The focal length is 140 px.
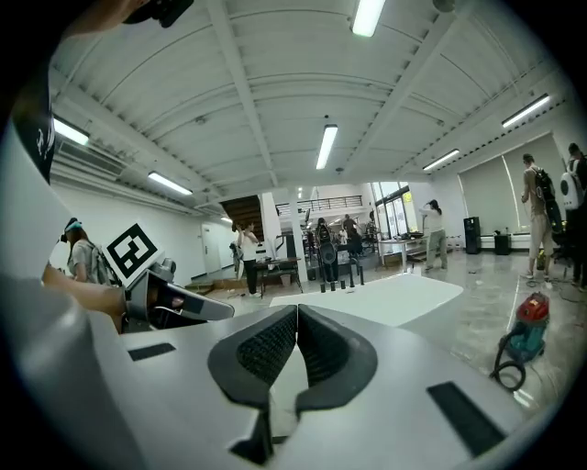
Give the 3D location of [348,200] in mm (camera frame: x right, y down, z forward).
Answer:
(2168, -1575, 5599)

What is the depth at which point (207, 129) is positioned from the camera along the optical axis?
162.7 cm

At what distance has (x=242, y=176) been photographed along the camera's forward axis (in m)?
3.137

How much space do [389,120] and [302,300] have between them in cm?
281.9

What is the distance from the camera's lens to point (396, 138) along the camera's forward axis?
220.5 cm

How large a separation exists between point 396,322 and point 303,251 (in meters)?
3.161

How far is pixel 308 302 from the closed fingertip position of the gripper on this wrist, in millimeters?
1167

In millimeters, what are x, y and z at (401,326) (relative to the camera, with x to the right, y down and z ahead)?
(572, 486, 579)

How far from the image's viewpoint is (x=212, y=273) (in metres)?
5.217

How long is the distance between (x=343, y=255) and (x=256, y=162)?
3301mm

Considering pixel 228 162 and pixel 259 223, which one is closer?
pixel 228 162

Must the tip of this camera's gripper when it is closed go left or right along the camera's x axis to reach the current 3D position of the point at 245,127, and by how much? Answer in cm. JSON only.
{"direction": "left", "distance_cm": 80.9}

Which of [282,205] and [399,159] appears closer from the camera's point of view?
[399,159]

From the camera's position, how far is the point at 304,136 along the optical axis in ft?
7.248

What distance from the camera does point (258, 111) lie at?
5.057ft

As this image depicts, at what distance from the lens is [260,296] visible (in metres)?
2.947

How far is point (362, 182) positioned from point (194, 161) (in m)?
4.451

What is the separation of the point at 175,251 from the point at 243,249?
2.638 metres

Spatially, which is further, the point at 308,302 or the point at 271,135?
the point at 271,135

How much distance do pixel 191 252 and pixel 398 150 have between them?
6966mm

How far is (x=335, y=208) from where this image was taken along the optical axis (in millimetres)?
5593

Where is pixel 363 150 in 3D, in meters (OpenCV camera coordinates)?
(1.364, -1.794, 2.413)

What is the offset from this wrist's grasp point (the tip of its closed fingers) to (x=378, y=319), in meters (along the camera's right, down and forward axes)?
(0.494, 0.439, 0.586)

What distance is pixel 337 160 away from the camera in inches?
122.81

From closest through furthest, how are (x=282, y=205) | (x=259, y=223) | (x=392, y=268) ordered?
(x=392, y=268), (x=259, y=223), (x=282, y=205)

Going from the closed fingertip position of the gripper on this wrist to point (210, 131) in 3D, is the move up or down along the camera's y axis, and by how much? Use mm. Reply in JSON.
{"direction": "up", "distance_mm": 1737}

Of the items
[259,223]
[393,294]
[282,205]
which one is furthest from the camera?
[282,205]
